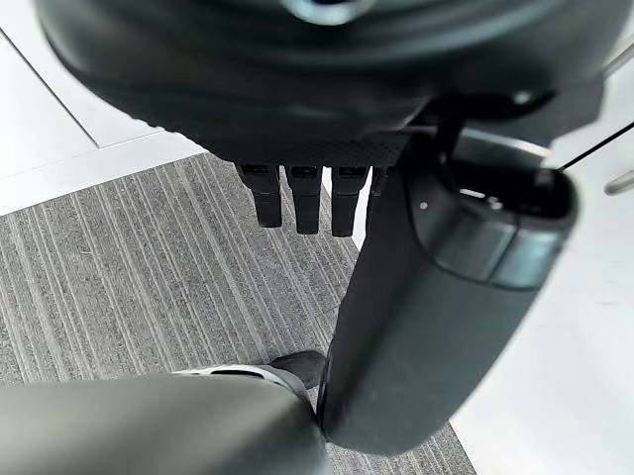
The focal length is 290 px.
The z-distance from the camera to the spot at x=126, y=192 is 23in.
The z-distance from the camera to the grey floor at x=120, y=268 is 22in.
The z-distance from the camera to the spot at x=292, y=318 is 23in.
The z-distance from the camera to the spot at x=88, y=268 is 22in.
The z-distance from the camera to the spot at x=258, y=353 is 22in.
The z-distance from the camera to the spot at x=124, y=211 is 23in.
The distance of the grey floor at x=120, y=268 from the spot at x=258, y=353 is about 12in.
